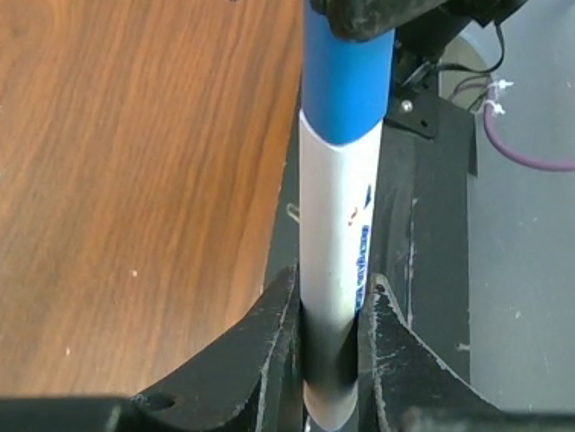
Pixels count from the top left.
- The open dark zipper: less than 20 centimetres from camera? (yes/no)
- not in the image
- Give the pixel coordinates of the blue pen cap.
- (x=349, y=81)
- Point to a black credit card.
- not in this picture
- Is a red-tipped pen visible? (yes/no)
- no
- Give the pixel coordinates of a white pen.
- (x=338, y=227)
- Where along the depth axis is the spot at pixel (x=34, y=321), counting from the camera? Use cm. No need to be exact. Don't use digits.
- twenty-nine centimetres
